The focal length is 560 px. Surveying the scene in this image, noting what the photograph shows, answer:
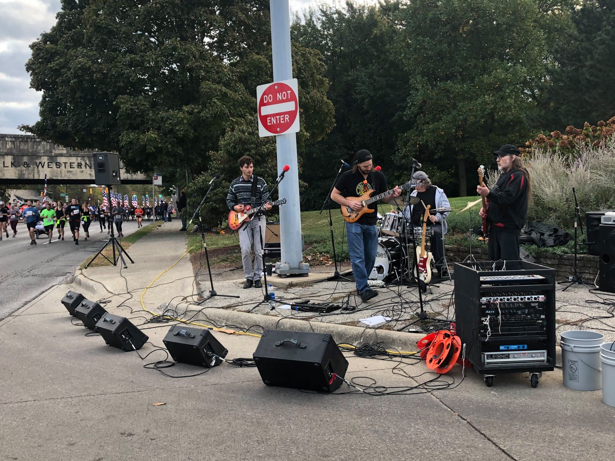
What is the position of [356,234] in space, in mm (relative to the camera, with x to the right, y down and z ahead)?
(719, 56, 8152)

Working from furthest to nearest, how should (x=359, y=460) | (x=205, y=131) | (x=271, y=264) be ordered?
(x=205, y=131), (x=271, y=264), (x=359, y=460)

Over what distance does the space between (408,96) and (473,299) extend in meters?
37.2

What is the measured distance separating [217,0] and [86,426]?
83.2 feet

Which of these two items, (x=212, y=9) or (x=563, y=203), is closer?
(x=563, y=203)

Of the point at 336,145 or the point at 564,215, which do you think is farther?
the point at 336,145

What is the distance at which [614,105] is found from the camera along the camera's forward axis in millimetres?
25921

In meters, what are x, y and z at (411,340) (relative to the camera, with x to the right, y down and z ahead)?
(1.15, 1.21, 6.13)

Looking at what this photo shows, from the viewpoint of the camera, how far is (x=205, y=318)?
8.07 metres

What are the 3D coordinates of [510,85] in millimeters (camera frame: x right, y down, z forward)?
(12295, -8768, 33614)

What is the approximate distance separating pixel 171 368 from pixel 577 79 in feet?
87.9

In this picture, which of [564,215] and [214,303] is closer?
[214,303]

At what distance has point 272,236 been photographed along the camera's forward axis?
13844mm

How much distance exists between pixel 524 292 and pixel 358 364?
185cm

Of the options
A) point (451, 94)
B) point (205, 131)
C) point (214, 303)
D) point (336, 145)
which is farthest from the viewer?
point (336, 145)

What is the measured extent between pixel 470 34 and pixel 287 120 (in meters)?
29.4

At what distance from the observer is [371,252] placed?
8.37m

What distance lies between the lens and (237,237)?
20053mm

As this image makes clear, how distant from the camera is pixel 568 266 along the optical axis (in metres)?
8.94

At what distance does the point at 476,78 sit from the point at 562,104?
7.18m

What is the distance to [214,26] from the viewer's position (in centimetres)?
2586

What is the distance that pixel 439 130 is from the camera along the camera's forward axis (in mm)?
35059

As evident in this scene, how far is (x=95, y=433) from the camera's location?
417 cm
